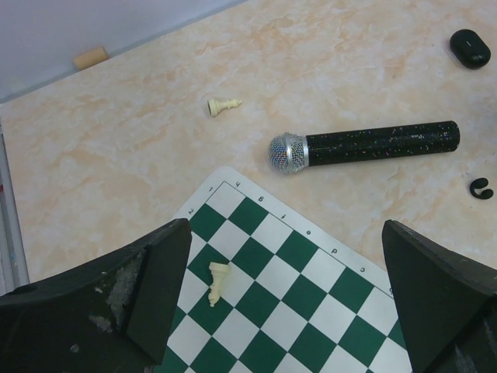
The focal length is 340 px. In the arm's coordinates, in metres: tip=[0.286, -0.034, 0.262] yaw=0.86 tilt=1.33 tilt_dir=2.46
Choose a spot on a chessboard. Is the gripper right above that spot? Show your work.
Chessboard: at (301, 318)
Going straight down, the gripper lands at: (306, 302)
Error right in the picture ≈ -0.005 m
Error up in the picture ≈ -0.017 m
Picture right, in the arm's axes = (cos(yaw), sin(yaw)) = (cos(0.86), sin(0.86)) = (0.652, 0.758)
Picture up, in the arm's axes = (-sin(yaw), cos(yaw)) = (-0.758, 0.652)
Move = error right × picture right + error up × picture up = -0.005 × (0.652, 0.758) + (-0.017) × (-0.758, 0.652) = (0.010, -0.015) m
Target = tip + move = (0.286, -0.034) + (0.010, -0.015) = (0.296, -0.049) m
Length of the move = √(0.010² + (-0.015)²) = 0.018 m
Lined up (within 0.02 m)? 0.018 < 0.02, so yes
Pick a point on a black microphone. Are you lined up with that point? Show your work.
Black microphone: at (297, 151)
Going straight down, the gripper lands at: (306, 302)
Error right in the picture ≈ -0.003 m
Error up in the picture ≈ 0.162 m
Picture right, in the arm's axes = (cos(yaw), sin(yaw)) = (cos(0.86), sin(0.86)) = (0.652, 0.758)
Picture up, in the arm's axes = (-sin(yaw), cos(yaw)) = (-0.758, 0.652)
Move = error right × picture right + error up × picture up = -0.003 × (0.652, 0.758) + 0.162 × (-0.758, 0.652) = (-0.125, 0.103) m
Target = tip + move = (0.286, -0.034) + (-0.125, 0.103) = (0.161, 0.069) m
Length of the move = √((-0.125)² + 0.103²) = 0.162 m
Lined up (within 0.02 m)? 0.162 ≥ 0.02, so no
